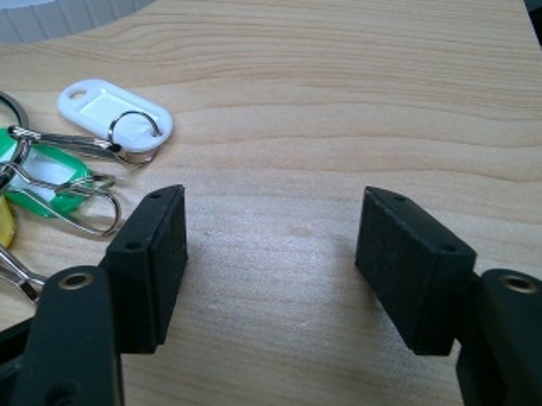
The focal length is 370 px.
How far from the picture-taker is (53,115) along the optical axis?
0.129 m

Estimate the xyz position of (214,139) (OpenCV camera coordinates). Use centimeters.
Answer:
(-2.0, -2.2, 12.8)

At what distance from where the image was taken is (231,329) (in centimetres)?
9.8

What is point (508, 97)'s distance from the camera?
148 mm

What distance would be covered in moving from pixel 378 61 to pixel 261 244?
0.309 ft

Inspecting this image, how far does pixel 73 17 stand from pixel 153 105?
2.42 inches

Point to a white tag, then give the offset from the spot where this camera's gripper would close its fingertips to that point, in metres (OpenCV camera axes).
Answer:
[114, 114], offset (-0.056, -0.038, 0.015)

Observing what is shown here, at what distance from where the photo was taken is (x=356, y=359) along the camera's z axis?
0.097m

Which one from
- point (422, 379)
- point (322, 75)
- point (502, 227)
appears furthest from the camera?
point (322, 75)

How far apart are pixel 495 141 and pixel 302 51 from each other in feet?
0.263

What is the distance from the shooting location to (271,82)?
144 millimetres

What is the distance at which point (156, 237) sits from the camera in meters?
0.068

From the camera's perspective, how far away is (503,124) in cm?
14.1

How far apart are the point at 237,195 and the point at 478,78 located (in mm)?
110

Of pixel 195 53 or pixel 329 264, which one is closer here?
pixel 329 264

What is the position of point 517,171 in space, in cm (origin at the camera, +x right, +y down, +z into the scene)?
(8.3, -1.1, 13.1)

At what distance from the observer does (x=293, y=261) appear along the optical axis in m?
0.109

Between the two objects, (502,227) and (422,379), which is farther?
(502,227)
